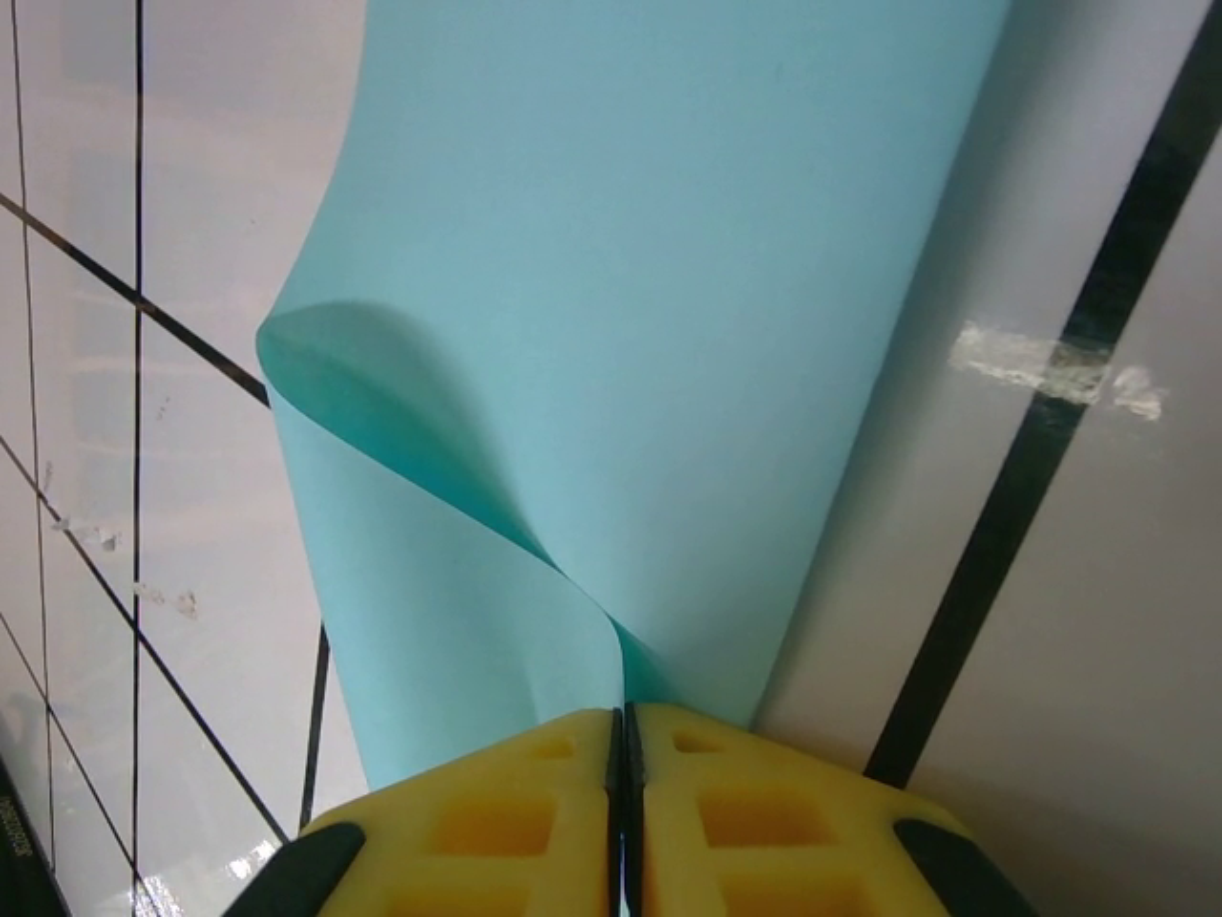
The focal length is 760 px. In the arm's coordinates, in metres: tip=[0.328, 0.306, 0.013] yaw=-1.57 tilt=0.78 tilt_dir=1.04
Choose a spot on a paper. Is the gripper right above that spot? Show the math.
Paper: at (669, 287)
Where the gripper would land: (641, 737)
Error right in the image ~ 0.007 m
Error up in the image ~ 0.055 m
Image right, in the arm's axes = (cos(yaw), sin(yaw)) = (cos(-1.57), sin(-1.57)) = (0.001, -1.000)
Image up, in the arm's axes = (-sin(yaw), cos(yaw)) = (1.000, 0.001)
Move = error right * image right + error up * image up = 0.007 * (0.001, -1.000) + 0.055 * (1.000, 0.001) = (0.055, -0.007) m
New position = tip + move = (0.328, 0.306) + (0.055, -0.007) = (0.383, 0.299) m
Length of the move = sqrt(0.055**2 + (-0.007)**2) = 0.055 m
Lined up (within 0.02 m)? 0.055 >= 0.02, so no
